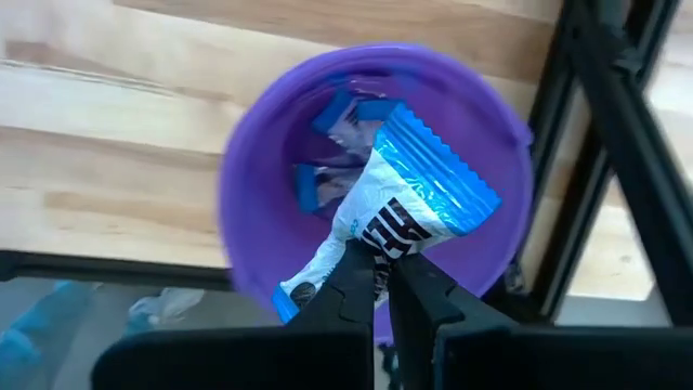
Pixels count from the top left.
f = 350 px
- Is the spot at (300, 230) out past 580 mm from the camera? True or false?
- False
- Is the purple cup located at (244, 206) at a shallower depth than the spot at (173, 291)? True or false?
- True
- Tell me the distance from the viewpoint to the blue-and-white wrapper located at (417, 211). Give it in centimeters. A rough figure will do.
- Looks like 9 cm.
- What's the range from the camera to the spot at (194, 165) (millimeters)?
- Looks like 261 mm.
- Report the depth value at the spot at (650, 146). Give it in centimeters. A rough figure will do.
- About 19 cm from the camera.
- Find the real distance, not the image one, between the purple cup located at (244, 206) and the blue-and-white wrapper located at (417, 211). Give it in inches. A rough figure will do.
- ~5 in
